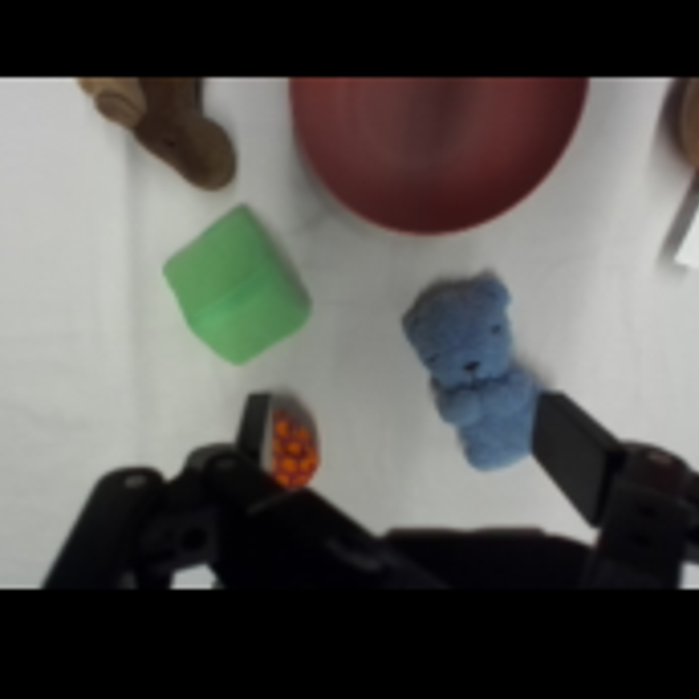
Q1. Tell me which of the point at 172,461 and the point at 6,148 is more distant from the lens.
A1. point at 172,461

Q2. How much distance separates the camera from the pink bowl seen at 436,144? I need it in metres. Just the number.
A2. 0.35

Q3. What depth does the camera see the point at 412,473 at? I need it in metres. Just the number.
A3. 0.44

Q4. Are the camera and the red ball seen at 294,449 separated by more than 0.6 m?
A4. nope

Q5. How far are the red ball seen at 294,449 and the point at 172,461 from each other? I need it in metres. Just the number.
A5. 0.13

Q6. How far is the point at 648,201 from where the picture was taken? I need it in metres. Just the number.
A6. 0.37

